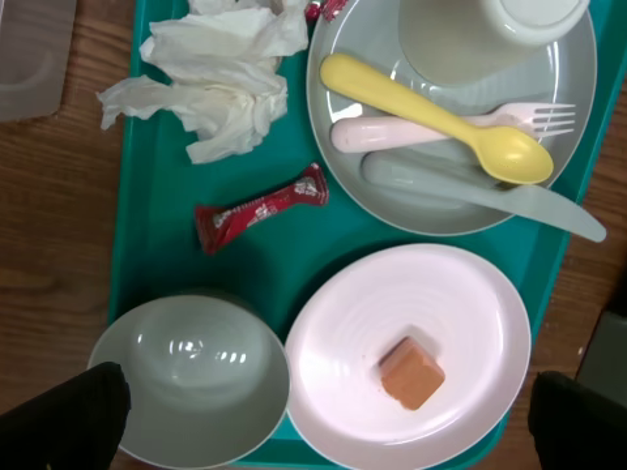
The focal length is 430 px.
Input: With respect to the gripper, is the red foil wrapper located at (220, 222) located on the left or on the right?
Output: Left.
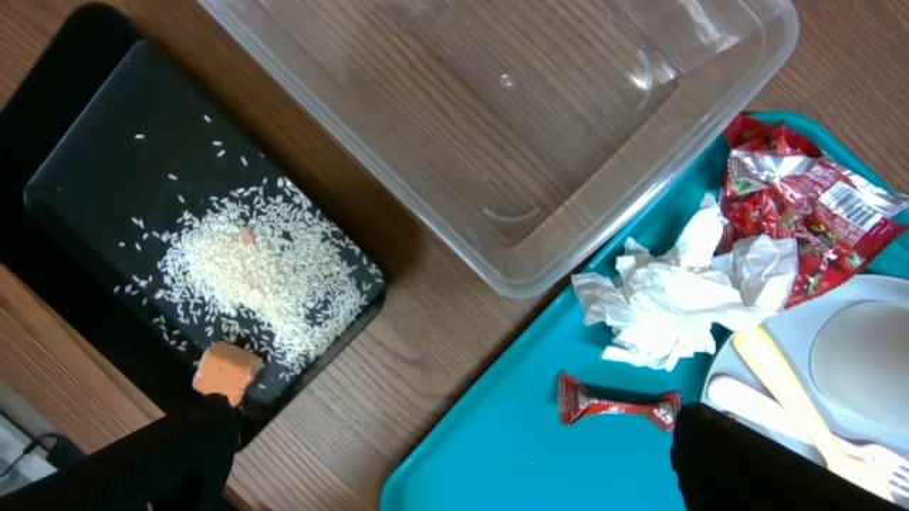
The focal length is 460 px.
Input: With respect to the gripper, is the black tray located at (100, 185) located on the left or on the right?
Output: Left.
